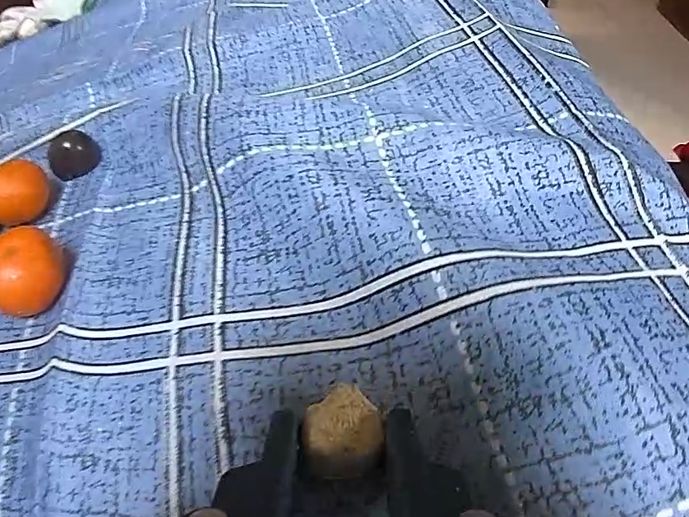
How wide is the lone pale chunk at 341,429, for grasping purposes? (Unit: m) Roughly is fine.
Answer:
A grasp on the lone pale chunk at 341,429 requires a jaw opening of about 0.02m.
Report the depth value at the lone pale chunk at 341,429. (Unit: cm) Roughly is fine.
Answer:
Along the camera's viewing axis, the lone pale chunk at 341,429 is 11cm out.
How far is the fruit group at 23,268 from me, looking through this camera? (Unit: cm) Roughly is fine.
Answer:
The z-distance from the camera to the fruit group at 23,268 is 16cm.
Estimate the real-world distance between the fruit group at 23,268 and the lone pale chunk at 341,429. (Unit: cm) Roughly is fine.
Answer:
A string stretched from the fruit group at 23,268 to the lone pale chunk at 341,429 would measure 13cm.
